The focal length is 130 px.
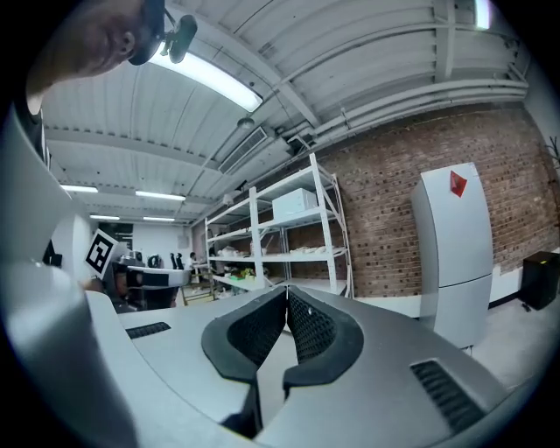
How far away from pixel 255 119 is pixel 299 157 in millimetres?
891

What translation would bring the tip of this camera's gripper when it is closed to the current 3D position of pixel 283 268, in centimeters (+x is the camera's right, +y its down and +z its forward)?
(-5.0, 71.2, 204.5)

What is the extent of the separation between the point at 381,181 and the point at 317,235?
1.102 meters

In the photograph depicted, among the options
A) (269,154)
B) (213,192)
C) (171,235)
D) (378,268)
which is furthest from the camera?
(171,235)

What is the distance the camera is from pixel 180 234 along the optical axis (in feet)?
17.572

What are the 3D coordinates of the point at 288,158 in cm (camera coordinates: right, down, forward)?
(3.1, -107.4, 209.6)

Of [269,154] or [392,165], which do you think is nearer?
[392,165]

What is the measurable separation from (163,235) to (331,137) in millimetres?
7117

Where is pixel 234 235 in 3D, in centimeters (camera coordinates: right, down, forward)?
(-93.6, 23.6, 226.4)

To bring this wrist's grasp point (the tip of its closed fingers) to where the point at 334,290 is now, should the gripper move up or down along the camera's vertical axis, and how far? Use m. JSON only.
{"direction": "down", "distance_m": 0.523}

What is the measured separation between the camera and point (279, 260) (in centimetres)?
140.6

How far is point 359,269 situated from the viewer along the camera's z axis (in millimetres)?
1478

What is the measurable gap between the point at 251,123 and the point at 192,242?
258.63 inches

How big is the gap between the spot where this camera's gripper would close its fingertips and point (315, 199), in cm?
148.3

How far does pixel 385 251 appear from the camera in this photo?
1306mm

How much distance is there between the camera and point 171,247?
488.5 centimetres

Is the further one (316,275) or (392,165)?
(316,275)

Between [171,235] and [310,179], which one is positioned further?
[171,235]

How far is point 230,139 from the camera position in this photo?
187.5 cm

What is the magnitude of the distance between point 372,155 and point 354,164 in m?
0.263

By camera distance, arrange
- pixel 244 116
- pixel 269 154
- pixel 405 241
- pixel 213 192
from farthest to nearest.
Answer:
pixel 213 192, pixel 269 154, pixel 244 116, pixel 405 241

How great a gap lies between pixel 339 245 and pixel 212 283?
9.188 ft

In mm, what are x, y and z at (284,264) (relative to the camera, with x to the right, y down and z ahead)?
(-26, 679, 2076)

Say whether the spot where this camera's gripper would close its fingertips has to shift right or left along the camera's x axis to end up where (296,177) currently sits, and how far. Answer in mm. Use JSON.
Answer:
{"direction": "right", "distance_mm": 108}

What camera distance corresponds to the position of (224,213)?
2344 mm

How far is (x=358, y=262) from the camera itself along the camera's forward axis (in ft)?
4.897

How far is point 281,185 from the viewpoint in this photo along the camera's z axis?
4.895 ft
